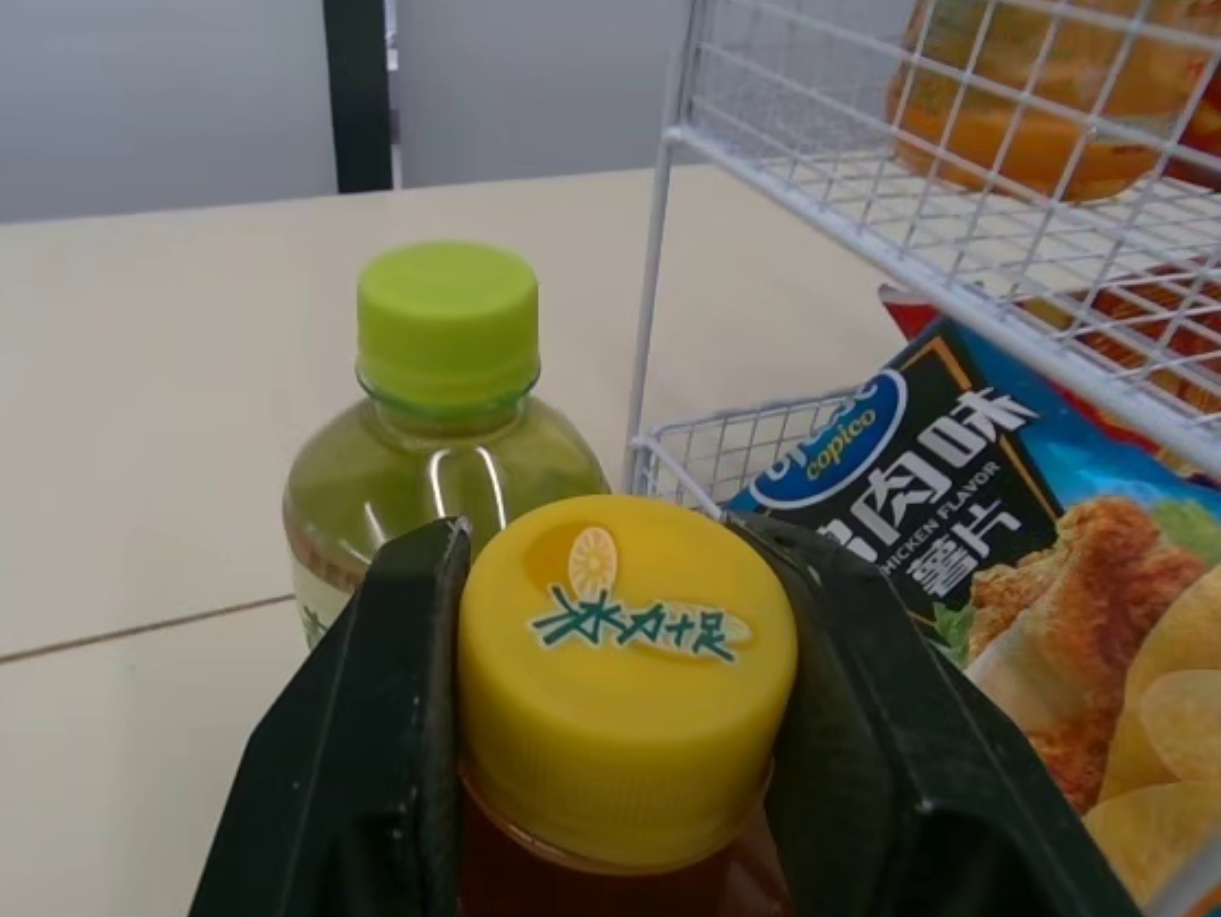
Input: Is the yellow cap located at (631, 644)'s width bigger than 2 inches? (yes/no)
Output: No.
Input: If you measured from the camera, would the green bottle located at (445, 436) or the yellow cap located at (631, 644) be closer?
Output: yellow cap
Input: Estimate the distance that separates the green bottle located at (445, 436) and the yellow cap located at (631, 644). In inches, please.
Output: 2.5
